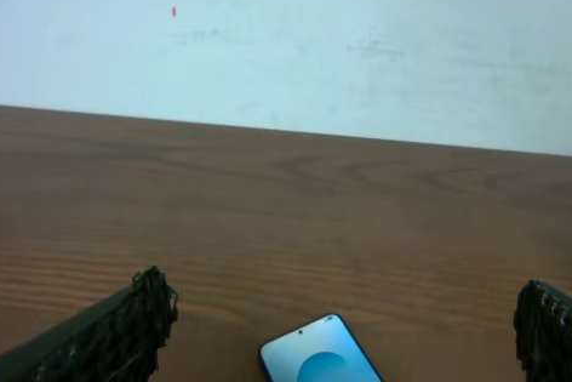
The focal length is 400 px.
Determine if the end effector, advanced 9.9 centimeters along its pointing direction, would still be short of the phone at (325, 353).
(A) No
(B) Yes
(B) Yes
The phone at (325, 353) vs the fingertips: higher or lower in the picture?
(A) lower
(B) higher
(A) lower
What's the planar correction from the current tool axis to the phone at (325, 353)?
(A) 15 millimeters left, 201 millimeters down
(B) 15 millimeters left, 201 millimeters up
(A) 15 millimeters left, 201 millimeters down
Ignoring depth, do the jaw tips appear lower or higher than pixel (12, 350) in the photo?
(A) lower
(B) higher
(B) higher
